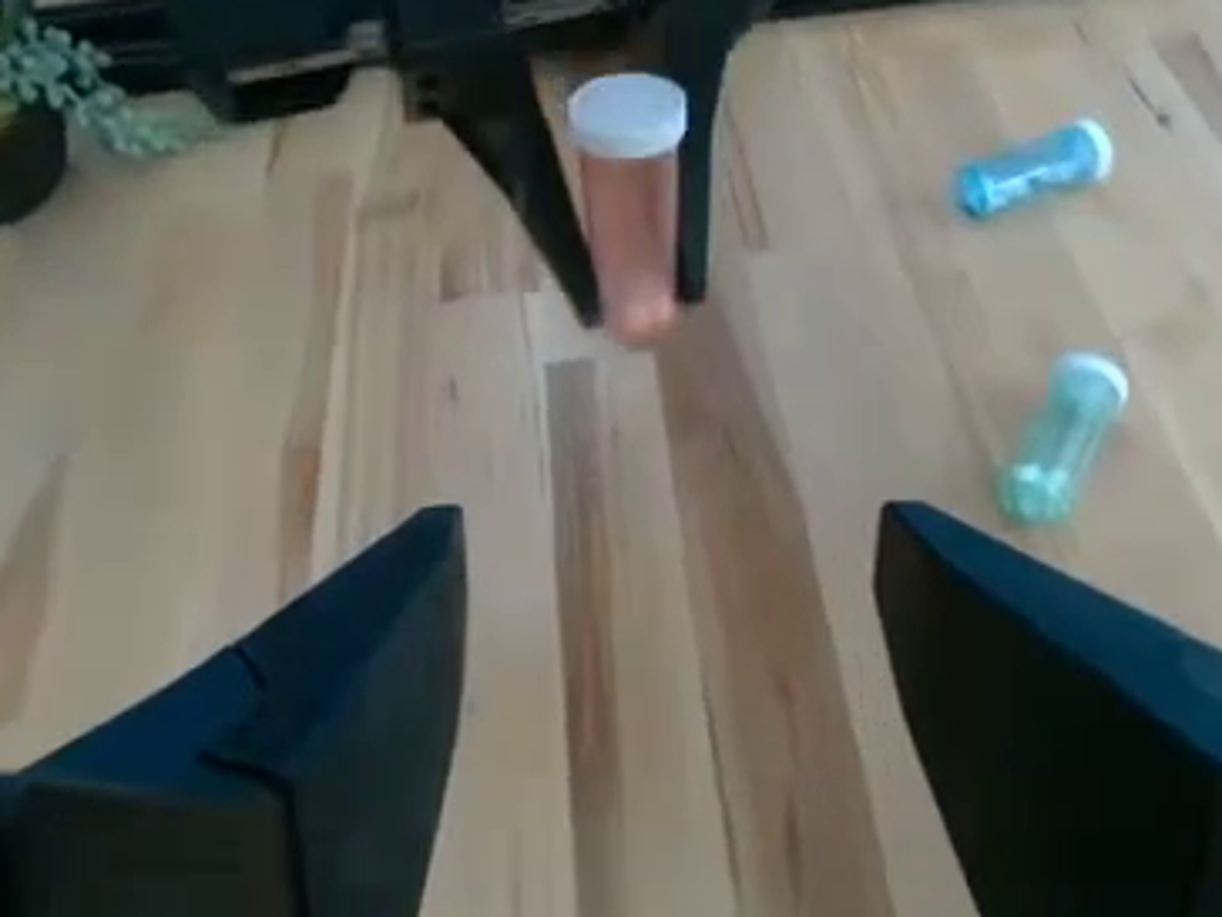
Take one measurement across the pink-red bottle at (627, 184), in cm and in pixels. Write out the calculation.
Actual size ≈ 6.7 cm
Edges: (627, 72), (627, 340)
Apparent size = 340 - 72 = 268 px
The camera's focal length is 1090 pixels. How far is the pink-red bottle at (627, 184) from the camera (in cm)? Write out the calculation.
Depth = focal length · actual size / apparent size = 1090 · 6.7 / 268 = 27.2 cm
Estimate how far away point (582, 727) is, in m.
0.338
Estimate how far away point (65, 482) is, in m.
0.416
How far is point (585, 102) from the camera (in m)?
0.246
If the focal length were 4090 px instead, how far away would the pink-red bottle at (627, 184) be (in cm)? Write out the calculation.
Depth = focal length · actual size / apparent size = 4090 · 6.7 / 268 = 102.2 cm
